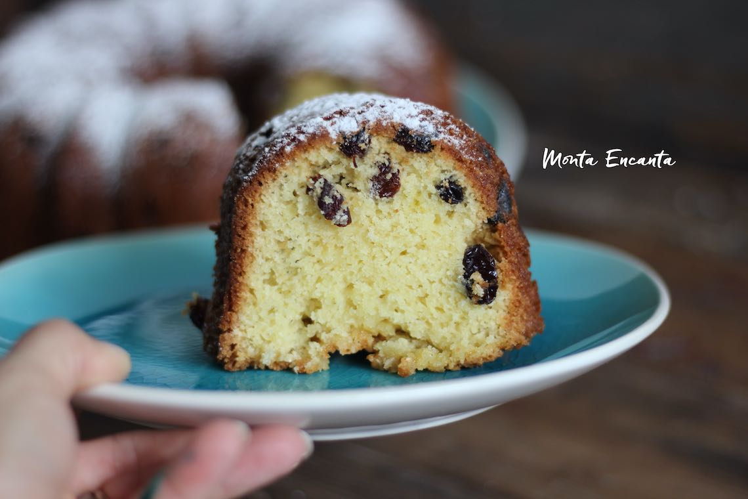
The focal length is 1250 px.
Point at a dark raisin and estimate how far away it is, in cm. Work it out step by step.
Position in the image: (479, 274)
Edge pixels: (475, 245), (485, 304)
Apparent size = √((485 - 475)² + (304 - 245)²) = 60 px
True size ≈ 1.6 cm
Depth = focal length · true size / apparent size = 1250 · 1.6 / 60 = 33.3 cm
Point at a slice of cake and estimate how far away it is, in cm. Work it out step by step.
Position in the image: (368, 243)
Edge pixels: (218, 246), (527, 243)
Apparent size = √((527 - 218)² + (246 - 243)²) = 309 px
True size ≈ 8.0 cm
Depth = focal length · true size / apparent size = 1250 · 8.0 / 309 = 32.4 cm
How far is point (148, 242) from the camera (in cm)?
44.6
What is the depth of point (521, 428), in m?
0.431
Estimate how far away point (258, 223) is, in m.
0.322
